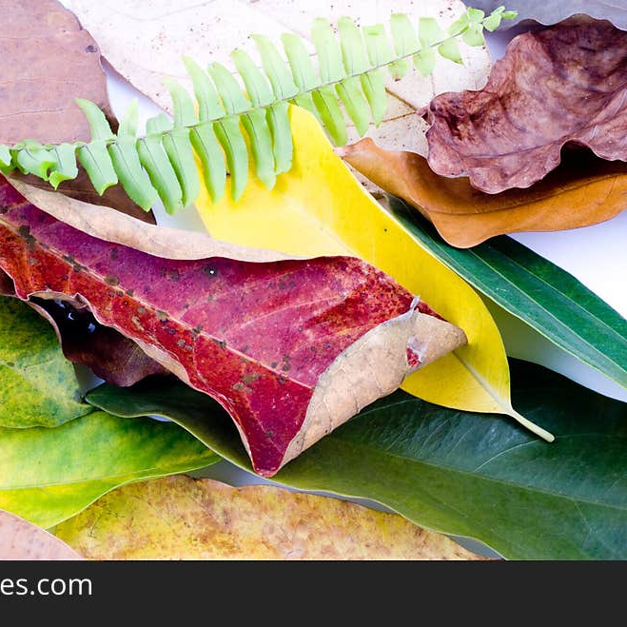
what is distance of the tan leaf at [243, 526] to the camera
The camera is 29.3 cm from the tan leaf at [243, 526].

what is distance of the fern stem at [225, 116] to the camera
The camera is 27.6 cm from the fern stem at [225, 116].

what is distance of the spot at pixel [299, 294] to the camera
The camera is 26.8 cm from the spot at pixel [299, 294].

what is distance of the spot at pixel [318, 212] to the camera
The camera is 27.9 cm from the spot at pixel [318, 212].

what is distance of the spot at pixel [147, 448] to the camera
The camera is 29.3 cm from the spot at pixel [147, 448].

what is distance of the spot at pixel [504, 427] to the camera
The camera is 28.3 cm from the spot at pixel [504, 427].

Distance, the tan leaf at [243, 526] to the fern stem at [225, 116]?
That's roughly 9.0 cm.

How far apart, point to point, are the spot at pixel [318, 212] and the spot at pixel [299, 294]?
Roughly 2.1 cm in a straight line.

